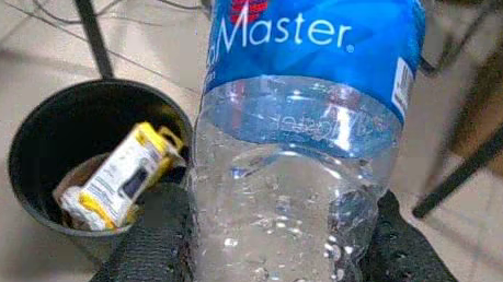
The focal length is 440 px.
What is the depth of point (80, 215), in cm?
71.4
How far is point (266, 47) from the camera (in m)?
0.082
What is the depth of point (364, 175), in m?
0.084
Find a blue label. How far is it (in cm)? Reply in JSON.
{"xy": [315, 38], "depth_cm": 7.9}
